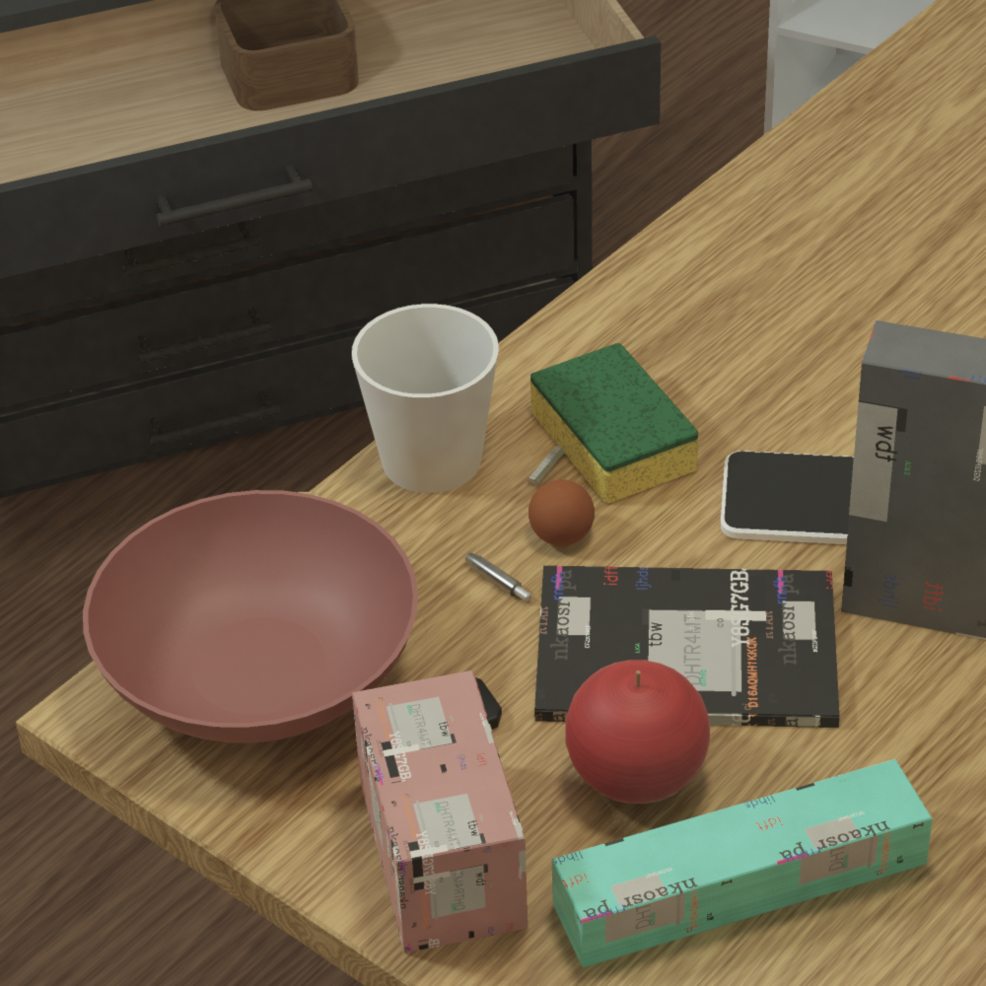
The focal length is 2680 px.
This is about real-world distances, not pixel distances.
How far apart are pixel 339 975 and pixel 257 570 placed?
828 mm

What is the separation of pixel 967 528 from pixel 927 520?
0.023 metres

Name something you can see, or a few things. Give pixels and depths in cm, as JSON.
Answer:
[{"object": "bowl", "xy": [250, 614], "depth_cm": 157.2}]

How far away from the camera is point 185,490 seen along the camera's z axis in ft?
9.153

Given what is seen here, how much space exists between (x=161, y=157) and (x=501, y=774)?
1051 mm

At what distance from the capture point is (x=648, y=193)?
314.8 cm

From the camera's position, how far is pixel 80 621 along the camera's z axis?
2.652 meters

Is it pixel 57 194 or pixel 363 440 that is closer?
pixel 57 194

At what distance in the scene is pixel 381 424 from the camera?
1619 mm

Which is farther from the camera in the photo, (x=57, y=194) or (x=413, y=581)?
(x=57, y=194)

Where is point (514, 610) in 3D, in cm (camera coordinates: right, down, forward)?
(1.2, 6.9, 157.4)

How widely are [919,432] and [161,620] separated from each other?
17.67 inches

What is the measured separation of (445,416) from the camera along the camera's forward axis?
1.598 m

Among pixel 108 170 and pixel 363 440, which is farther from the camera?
pixel 363 440

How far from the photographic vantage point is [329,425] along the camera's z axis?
2859 mm

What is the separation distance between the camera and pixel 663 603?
1.562 metres

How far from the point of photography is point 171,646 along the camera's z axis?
5.090 feet

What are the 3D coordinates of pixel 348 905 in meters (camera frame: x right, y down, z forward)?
(-0.076, 0.218, 1.416)
